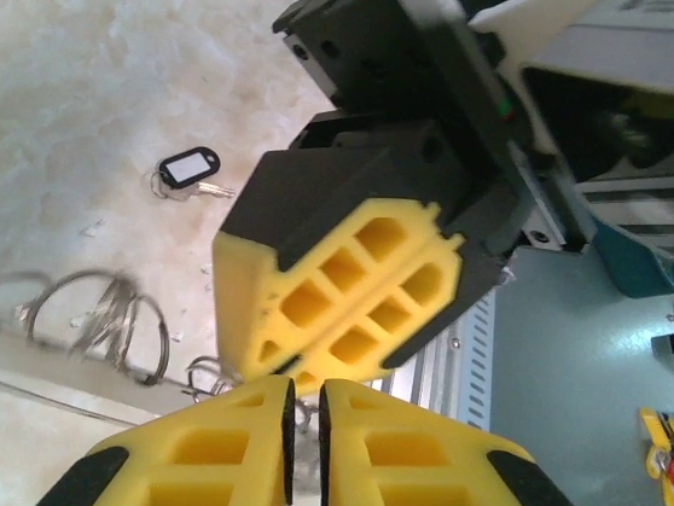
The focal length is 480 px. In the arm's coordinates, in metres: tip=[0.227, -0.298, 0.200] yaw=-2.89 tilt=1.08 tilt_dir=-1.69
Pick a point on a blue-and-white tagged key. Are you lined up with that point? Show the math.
Blue-and-white tagged key: at (187, 167)
Going straight down, the gripper lands at: (91, 454)
Error right in the image ~ 0.022 m
Error up in the image ~ 0.176 m
Image right, in the arm's axes = (cos(yaw), sin(yaw)) = (cos(-2.89), sin(-2.89)) = (-0.969, -0.249)
Image up, in the arm's axes = (-sin(yaw), cos(yaw)) = (0.249, -0.969)
Move = error right * image right + error up * image up = 0.022 * (-0.969, -0.249) + 0.176 * (0.249, -0.969) = (0.023, -0.176) m
Target = tip + move = (0.227, -0.298) + (0.023, -0.176) = (0.250, -0.474) m
Distance to move = sqrt(0.023**2 + (-0.176)**2) = 0.177 m
Lined up (within 0.02 m)? 0.177 >= 0.02, so no
